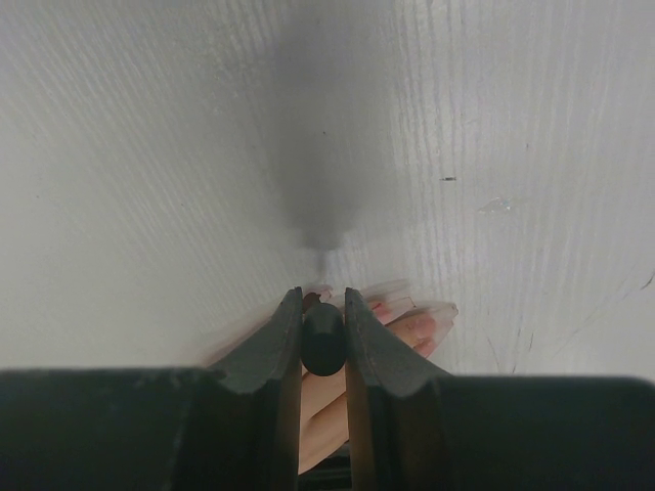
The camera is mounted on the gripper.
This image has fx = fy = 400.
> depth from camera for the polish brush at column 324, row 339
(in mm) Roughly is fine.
Estimated at 120 millimeters.
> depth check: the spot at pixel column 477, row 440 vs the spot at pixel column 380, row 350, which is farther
The spot at pixel column 380, row 350 is further.
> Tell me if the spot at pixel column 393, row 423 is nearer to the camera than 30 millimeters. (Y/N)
N
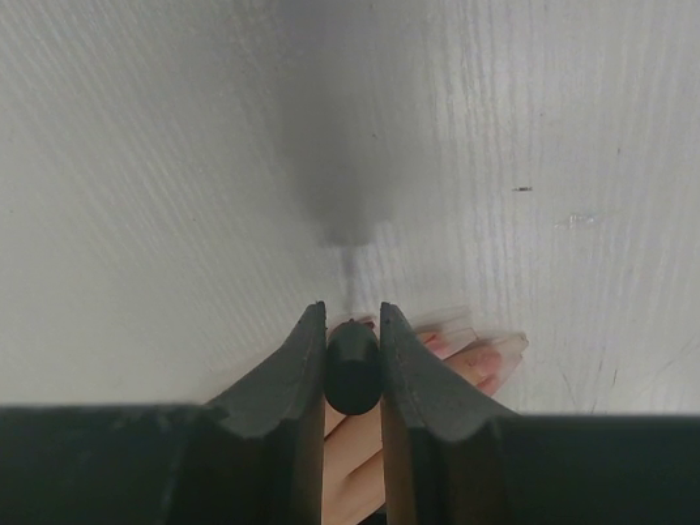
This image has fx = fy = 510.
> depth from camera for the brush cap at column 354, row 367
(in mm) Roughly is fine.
Estimated at 119 millimeters.
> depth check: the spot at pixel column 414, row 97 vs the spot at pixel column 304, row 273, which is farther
The spot at pixel column 304, row 273 is further.
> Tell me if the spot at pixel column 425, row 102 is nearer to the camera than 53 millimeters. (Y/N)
N
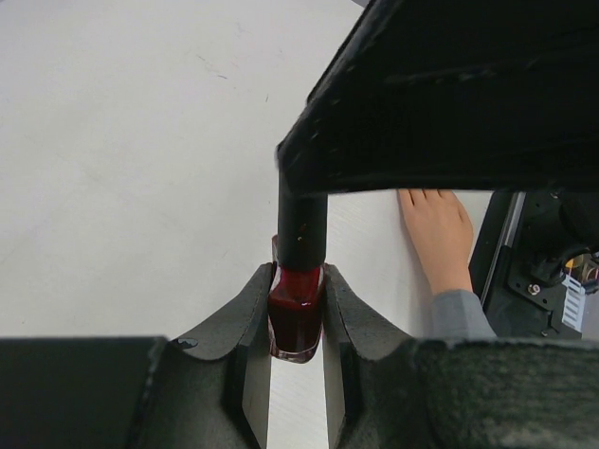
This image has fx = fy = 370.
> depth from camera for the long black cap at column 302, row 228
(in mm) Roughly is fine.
Estimated at 104 millimeters.
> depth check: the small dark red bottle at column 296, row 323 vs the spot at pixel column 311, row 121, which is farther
The small dark red bottle at column 296, row 323 is further.
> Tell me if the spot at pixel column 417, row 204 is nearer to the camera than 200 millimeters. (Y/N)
N
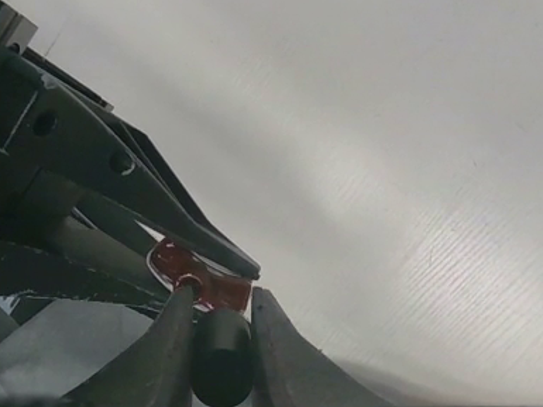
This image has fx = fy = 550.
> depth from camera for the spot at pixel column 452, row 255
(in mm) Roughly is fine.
Estimated at 458 millimeters.
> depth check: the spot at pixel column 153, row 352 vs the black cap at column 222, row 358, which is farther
The black cap at column 222, row 358 is further.
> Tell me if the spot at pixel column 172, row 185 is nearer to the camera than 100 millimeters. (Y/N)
N
